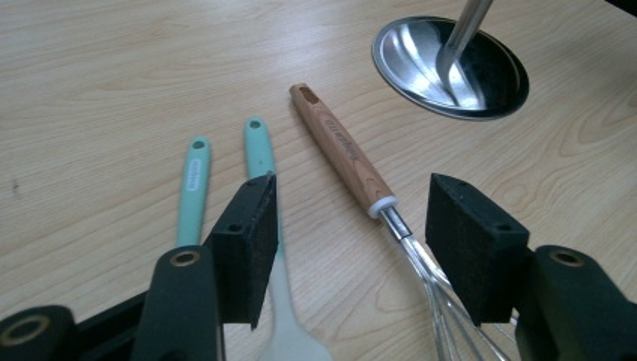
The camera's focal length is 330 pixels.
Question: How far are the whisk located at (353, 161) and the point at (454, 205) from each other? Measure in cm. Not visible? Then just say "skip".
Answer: 12.0

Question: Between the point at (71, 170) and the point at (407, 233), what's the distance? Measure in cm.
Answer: 20.9

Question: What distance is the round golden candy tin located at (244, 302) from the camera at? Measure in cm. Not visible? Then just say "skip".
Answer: skip

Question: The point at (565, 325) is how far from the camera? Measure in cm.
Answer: 5.2

